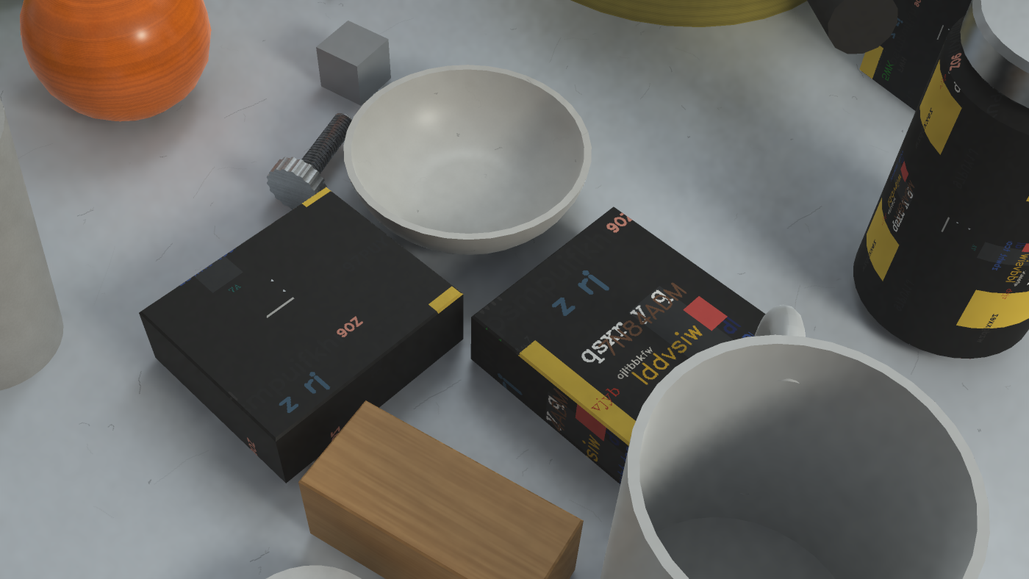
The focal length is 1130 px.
The range from the camera to the mug located at (795, 470) is 356 mm.
The distance from the camera to the bolt located at (305, 172) is 458 mm.
The camera sees the bowl located at (467, 158) at a depth of 493 mm.
Measured from the camera, the closer of the box located at (304, 329) and the spot at (785, 333) is the spot at (785, 333).
